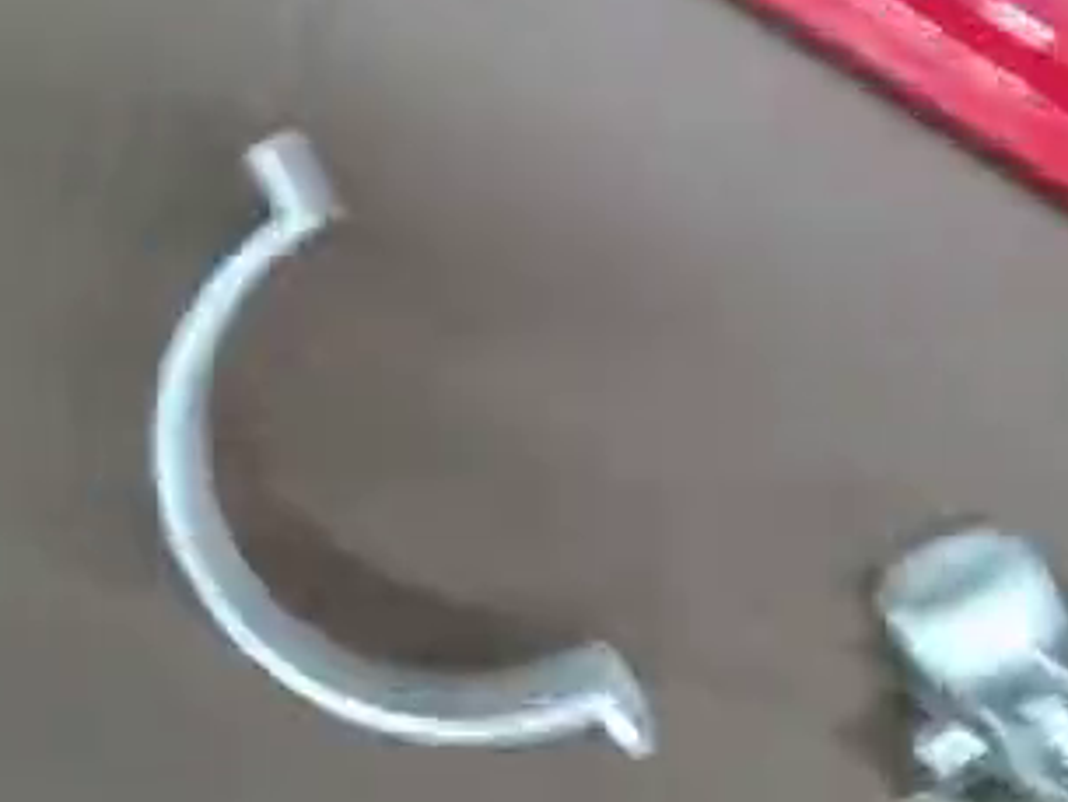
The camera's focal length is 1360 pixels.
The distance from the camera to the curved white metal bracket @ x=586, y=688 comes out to 16in.
